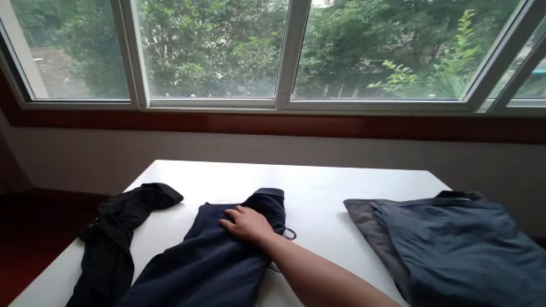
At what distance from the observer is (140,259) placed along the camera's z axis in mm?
456

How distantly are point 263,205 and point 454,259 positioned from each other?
1.155ft

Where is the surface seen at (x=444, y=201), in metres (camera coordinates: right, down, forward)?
(0.359, 0.148, 0.726)

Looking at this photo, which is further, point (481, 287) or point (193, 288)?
point (481, 287)

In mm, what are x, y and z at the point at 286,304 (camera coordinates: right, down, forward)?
(27, 318, 418)

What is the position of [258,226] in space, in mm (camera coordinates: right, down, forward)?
(-26, 195, 553)

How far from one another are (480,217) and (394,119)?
0.921 m

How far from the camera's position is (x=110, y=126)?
1.533m

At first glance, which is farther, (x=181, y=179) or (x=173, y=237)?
(x=181, y=179)

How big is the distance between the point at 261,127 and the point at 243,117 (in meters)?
0.136

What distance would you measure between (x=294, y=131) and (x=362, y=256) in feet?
3.734

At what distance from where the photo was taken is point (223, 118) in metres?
1.548

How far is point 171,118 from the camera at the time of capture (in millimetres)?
1540

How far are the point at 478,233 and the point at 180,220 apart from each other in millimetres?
595

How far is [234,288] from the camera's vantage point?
1.332 feet

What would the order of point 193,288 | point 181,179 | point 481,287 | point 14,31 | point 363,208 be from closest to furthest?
point 193,288
point 481,287
point 363,208
point 181,179
point 14,31

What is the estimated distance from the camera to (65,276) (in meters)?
0.373

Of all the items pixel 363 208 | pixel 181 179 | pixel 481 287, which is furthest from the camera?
pixel 181 179

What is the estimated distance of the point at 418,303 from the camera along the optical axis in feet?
1.493

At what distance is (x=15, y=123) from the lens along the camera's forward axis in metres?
1.397

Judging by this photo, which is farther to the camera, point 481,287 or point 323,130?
point 323,130

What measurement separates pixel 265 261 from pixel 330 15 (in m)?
9.920

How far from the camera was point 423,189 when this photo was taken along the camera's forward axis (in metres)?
0.925
